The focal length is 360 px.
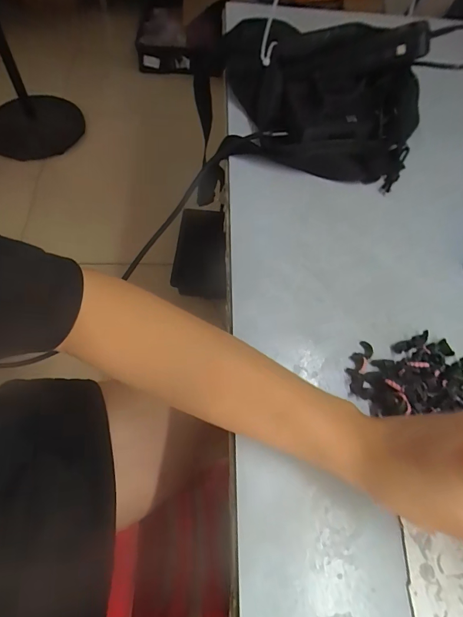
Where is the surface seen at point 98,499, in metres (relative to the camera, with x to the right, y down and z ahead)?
(-0.193, 0.276, 0.527)

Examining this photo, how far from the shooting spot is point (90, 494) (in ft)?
1.721

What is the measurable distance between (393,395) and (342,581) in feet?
0.395

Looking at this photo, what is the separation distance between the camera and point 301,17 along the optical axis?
0.505 m

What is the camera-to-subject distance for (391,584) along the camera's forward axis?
0.742ft

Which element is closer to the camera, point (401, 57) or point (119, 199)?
point (401, 57)

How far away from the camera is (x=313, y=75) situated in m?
0.350

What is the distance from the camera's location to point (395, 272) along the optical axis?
0.326 metres

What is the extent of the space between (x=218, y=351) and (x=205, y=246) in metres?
0.722

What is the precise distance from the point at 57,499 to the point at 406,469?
1.641 ft

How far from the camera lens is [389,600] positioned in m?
0.223

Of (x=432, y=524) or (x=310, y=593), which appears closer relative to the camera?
(x=432, y=524)

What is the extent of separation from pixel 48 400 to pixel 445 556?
0.467 meters

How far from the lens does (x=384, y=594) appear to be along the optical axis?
0.734ft

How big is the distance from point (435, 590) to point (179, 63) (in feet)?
6.206

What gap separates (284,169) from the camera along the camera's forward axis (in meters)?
0.374

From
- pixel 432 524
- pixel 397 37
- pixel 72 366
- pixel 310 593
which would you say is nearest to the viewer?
pixel 432 524

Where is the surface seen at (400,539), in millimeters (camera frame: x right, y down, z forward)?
(108, 148, 236)

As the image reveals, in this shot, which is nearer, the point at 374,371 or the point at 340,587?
the point at 340,587

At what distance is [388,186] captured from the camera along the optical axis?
0.374 metres

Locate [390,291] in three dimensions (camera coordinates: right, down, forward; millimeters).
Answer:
(138, -15, 316)

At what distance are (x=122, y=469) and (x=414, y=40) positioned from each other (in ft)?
1.689

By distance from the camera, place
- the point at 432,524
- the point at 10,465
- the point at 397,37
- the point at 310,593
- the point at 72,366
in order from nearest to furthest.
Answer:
the point at 432,524
the point at 310,593
the point at 397,37
the point at 72,366
the point at 10,465
